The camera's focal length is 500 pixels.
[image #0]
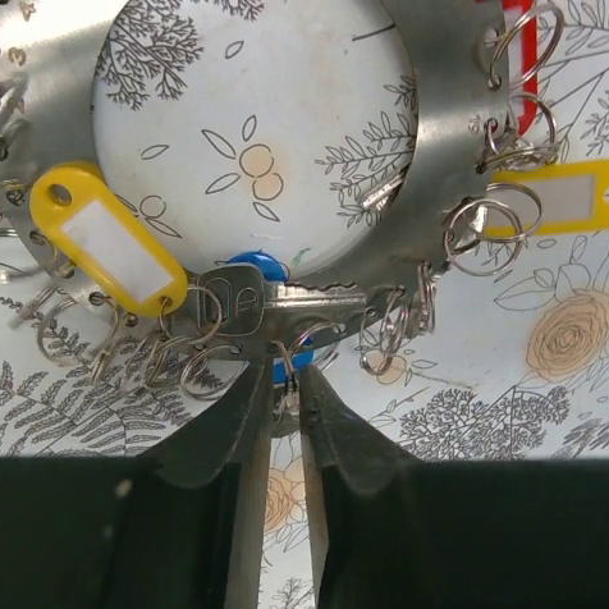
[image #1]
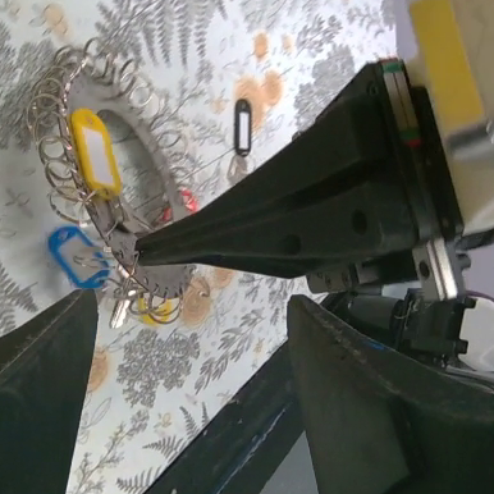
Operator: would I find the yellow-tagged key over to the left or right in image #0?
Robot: left
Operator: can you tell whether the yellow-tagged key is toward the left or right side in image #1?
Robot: left
